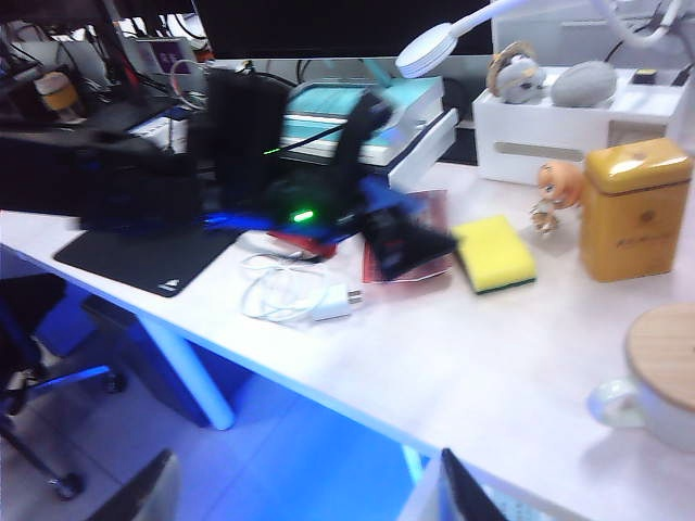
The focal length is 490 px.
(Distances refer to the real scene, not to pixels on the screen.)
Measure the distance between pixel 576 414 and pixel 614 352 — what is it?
81mm

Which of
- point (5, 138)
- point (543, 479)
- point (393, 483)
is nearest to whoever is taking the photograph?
point (5, 138)

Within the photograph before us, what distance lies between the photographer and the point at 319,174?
15.52 inches

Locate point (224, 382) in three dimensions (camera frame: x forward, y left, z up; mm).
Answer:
(1443, 377, -361)

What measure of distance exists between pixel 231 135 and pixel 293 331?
303 mm

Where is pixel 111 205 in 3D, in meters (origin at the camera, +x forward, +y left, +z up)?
(0.326, 0.159, 0.035)

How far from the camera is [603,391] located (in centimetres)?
37.4

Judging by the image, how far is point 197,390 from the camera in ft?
4.261

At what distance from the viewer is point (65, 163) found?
310mm

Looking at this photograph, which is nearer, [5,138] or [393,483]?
[5,138]

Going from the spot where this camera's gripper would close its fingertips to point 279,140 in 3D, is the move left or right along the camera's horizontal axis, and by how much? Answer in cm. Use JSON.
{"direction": "left", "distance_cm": 4.5}

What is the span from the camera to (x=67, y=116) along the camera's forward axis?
54.01 inches

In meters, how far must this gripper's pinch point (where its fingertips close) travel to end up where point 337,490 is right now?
1.212

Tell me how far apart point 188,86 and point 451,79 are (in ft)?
2.291

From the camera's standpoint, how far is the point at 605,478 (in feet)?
1.278

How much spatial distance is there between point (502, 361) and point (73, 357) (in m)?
1.733

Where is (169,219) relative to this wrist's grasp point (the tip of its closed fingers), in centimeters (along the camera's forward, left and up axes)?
(24.5, 11.8, 6.4)

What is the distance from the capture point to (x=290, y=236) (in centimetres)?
39.8

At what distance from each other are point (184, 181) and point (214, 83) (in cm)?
7.0

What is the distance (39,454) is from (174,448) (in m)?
0.450

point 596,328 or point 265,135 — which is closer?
point 265,135

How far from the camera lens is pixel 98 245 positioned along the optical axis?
847mm

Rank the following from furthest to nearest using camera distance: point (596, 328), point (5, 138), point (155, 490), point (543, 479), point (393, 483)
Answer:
point (393, 483) → point (596, 328) → point (543, 479) → point (5, 138) → point (155, 490)

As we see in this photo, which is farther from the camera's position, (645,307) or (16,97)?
(16,97)

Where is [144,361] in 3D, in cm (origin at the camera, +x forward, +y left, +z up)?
(133.5, 56.2, -27.8)

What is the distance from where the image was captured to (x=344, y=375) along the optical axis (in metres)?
0.524

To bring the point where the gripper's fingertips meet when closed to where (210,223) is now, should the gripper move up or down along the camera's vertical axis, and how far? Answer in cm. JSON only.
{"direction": "up", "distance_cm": 6.4}
